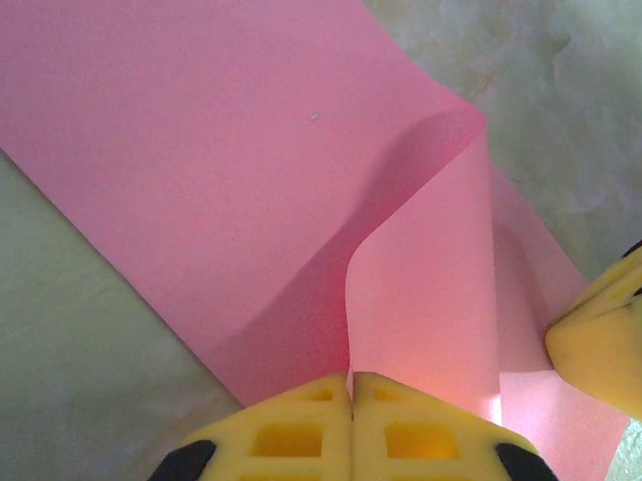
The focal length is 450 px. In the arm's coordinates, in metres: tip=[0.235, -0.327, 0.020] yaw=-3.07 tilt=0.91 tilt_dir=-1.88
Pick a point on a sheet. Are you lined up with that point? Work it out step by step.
Sheet: at (211, 127)
Spot straight below the gripper: (339, 368)
Gap right in the picture ≈ -0.033 m
Gap up in the picture ≈ 0.053 m
Picture right, in the arm's axes = (cos(yaw), sin(yaw)) = (cos(-3.07), sin(-3.07)) = (-0.997, -0.072)
Picture up, in the arm's axes = (-sin(yaw), cos(yaw)) = (0.072, -0.997)
Move = gap right · picture right + gap up · picture up = -0.033 · (-0.997, -0.072) + 0.053 · (0.072, -0.997) = (0.037, -0.050) m
New position = tip + move = (0.235, -0.327) + (0.037, -0.050) = (0.272, -0.377) m
Length of the move = √(0.037² + (-0.050)²) = 0.062 m
Lined up (within 0.02 m)? 0.062 ≥ 0.02, so no
